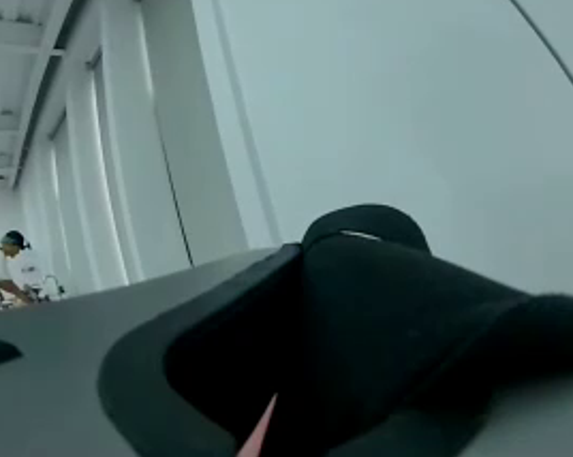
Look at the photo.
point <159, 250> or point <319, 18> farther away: Point <159, 250>.
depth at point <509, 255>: 0.53 m.
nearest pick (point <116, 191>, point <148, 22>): Point <148, 22>.
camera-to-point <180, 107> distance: 1.43 m.
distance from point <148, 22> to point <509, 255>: 1.95 m.
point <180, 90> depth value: 1.40 m.
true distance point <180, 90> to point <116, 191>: 1.22 m.
